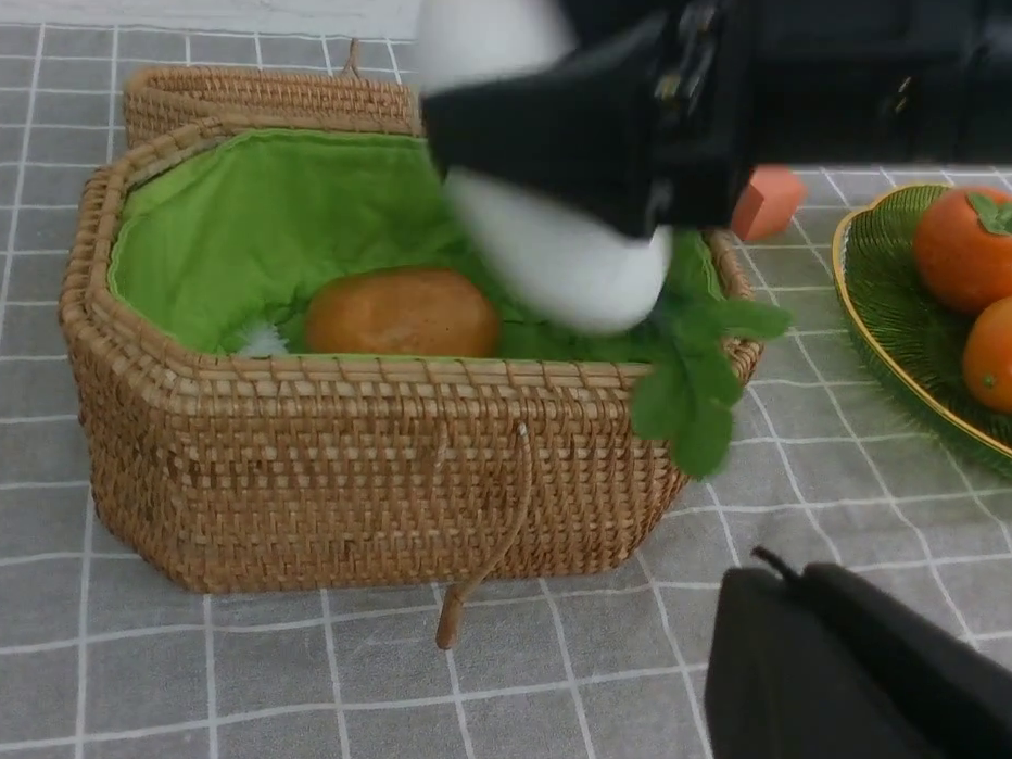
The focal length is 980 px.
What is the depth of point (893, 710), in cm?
8.8
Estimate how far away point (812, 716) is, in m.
0.09
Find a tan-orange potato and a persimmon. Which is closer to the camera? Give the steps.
Tan-orange potato: at (402, 311), depth ≈ 44.3 cm
Persimmon: at (988, 247), depth ≈ 56.6 cm
Depths: 44.3 < 56.6
Closer to the camera: tan-orange potato
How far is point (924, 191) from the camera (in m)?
0.63
